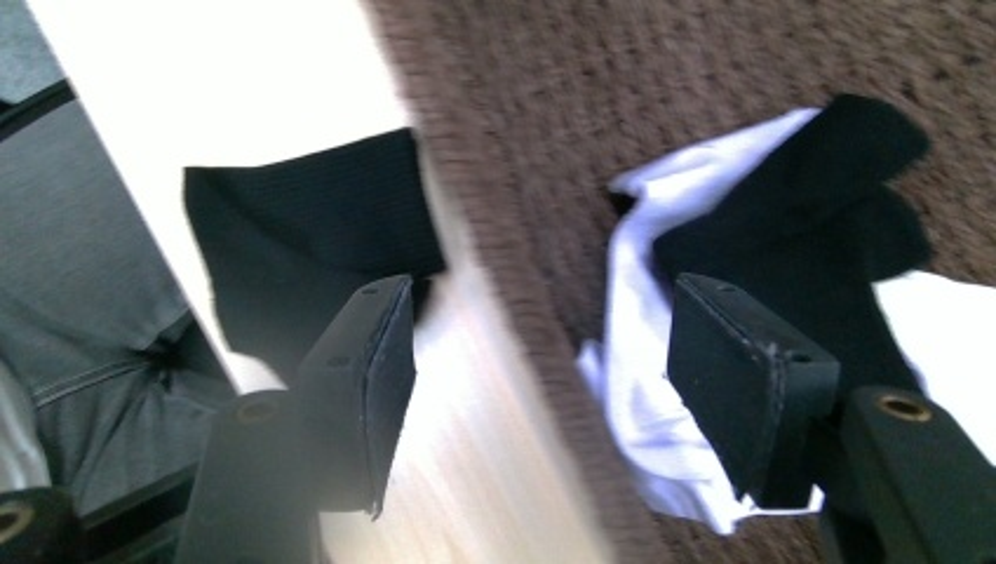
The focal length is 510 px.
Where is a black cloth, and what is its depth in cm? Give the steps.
Position in the image: (313, 224)
Opposite edges: (211, 281), (433, 228)
Apparent span = √((433 - 211)² + (281 - 228)²) = 228 px
Real span ≈ 11.3 cm
Depth = focal length · real span / apparent span = 510 · 11.3 / 228 = 25.3 cm
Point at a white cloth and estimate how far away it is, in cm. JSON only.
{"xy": [680, 186], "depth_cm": 19.4}
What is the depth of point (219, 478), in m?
0.055
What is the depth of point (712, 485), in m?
0.211
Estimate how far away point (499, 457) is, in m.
0.266
